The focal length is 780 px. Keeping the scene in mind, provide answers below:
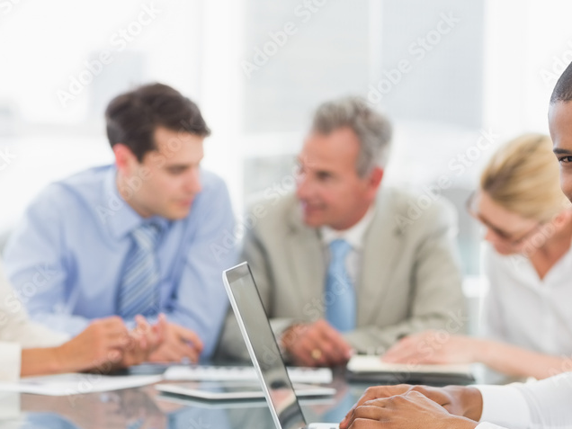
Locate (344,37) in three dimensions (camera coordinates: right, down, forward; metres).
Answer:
(0.32, -0.95, 4.17)

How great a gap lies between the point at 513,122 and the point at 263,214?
180 cm

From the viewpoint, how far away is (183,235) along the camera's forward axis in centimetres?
276

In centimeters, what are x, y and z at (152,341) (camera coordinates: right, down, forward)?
(-38, 36, 226)

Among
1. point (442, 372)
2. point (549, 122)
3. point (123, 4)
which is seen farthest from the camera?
point (123, 4)

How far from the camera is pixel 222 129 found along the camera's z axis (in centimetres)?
437

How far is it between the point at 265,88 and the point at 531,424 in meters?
3.16

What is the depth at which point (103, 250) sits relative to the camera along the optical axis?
2655 mm

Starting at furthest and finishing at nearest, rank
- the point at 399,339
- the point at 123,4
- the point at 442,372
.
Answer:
1. the point at 123,4
2. the point at 399,339
3. the point at 442,372

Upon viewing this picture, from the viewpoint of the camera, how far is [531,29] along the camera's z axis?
4.03 metres

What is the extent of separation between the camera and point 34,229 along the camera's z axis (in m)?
2.62

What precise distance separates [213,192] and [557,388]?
5.35 ft

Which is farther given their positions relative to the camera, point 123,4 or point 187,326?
point 123,4

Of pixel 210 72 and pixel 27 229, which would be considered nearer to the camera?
pixel 27 229

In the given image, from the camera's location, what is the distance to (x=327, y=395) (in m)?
1.86

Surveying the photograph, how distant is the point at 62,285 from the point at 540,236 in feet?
5.10

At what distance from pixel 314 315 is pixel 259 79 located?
1.94 meters

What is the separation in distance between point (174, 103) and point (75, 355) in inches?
37.3

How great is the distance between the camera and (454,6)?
161 inches

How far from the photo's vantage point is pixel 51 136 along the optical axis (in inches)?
156

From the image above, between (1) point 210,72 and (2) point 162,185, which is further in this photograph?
(1) point 210,72

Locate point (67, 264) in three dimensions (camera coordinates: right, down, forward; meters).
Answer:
(-0.72, 0.17, 2.65)

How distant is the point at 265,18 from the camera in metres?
4.29
